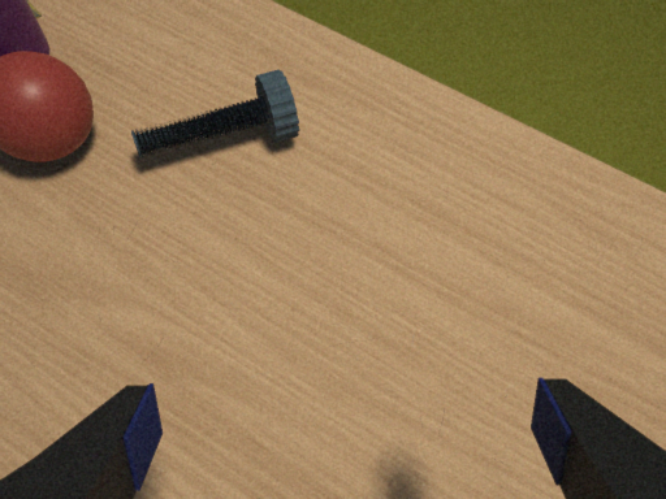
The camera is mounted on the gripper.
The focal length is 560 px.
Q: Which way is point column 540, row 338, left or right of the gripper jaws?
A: Right, no doubt.
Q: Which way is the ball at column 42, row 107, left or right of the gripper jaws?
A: Left, no doubt.
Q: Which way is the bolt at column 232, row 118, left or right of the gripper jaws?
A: Left, no doubt.
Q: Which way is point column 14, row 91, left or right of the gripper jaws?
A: Left, no doubt.
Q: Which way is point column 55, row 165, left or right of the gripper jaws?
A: Left, no doubt.
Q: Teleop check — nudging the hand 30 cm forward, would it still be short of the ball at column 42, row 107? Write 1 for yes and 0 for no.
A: 0
